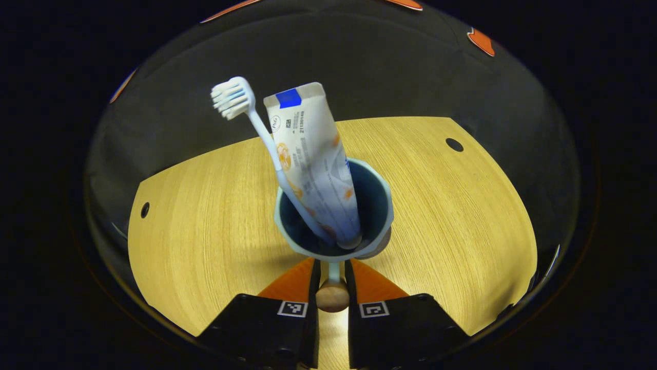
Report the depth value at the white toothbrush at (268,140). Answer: It's about 96 mm away.
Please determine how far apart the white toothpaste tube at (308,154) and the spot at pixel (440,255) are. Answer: Roughly 261 mm.
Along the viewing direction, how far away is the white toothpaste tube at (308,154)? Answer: The white toothpaste tube at (308,154) sits about 82 mm away.
